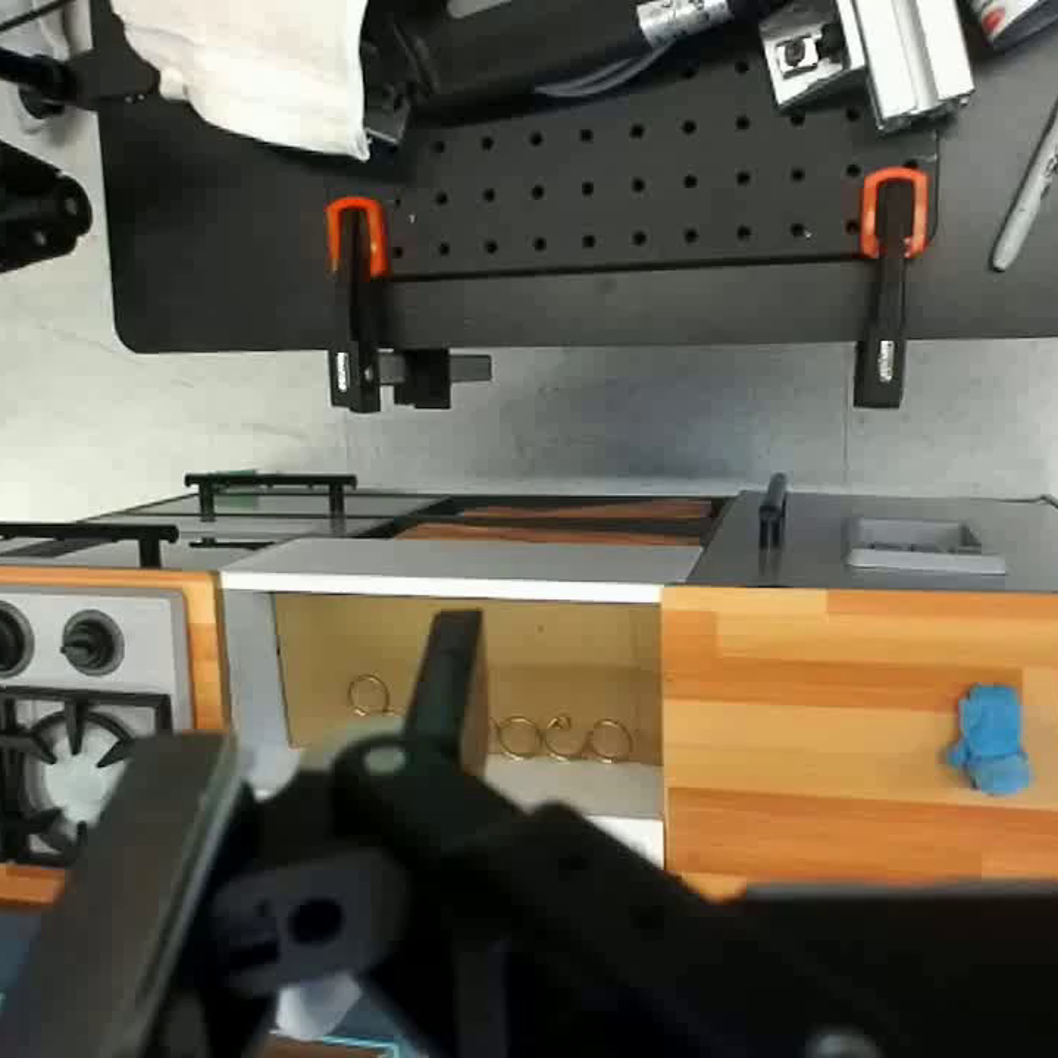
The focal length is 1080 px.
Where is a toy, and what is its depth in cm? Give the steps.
Position in the image: (992, 739)
Edge pixels: (988, 685), (988, 795)
Apparent size = 795 - 685 = 110 px
Real size ≈ 6.6 cm
Depth = focal length * real size / apparent size = 1080 * 6.6 / 110 = 64.8 cm
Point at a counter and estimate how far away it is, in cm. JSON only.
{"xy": [797, 736], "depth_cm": 70.8}
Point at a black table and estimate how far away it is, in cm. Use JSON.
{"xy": [666, 300], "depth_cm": 70.7}
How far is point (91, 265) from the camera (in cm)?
148.8
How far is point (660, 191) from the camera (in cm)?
69.4
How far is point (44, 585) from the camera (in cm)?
83.2
